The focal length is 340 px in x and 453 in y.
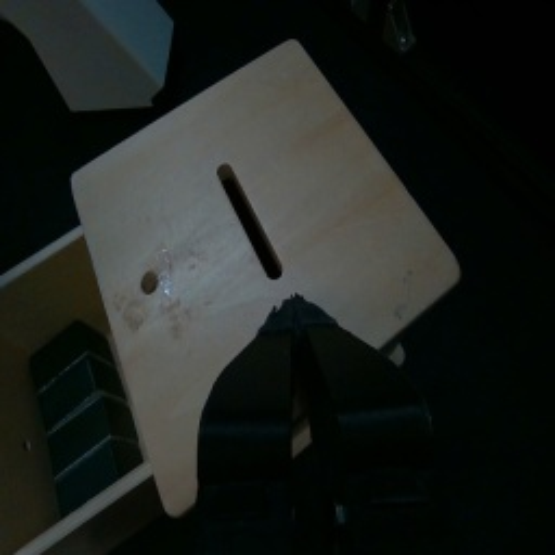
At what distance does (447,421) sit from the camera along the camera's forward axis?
9.30 inches

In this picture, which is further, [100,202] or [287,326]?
[100,202]

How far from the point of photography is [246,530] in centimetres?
6.6

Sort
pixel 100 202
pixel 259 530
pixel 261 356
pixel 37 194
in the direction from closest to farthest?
pixel 259 530
pixel 261 356
pixel 100 202
pixel 37 194

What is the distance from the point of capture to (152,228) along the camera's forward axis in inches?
6.59

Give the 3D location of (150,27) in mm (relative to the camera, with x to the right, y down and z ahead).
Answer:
(-125, -180, 327)

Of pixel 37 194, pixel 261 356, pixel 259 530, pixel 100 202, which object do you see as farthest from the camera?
pixel 37 194

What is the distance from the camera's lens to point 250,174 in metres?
0.17

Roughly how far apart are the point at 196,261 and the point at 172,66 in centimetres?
29.0

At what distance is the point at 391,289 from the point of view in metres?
0.15

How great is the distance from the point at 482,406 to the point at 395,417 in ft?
0.68

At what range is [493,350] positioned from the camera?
0.25 m

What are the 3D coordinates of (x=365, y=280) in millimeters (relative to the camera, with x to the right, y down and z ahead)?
(38, 2, 150)

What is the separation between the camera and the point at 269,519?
0.07 metres

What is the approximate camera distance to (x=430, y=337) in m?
0.26

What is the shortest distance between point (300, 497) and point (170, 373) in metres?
0.13

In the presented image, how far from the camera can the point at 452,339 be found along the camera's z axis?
0.842 feet

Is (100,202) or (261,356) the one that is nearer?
(261,356)

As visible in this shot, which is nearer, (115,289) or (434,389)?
(115,289)

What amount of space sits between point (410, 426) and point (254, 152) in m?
0.13

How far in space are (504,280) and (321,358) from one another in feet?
0.79

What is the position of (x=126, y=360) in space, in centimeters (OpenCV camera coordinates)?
(-6.6, 2.8, 14.6)

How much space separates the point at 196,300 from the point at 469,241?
0.24 meters
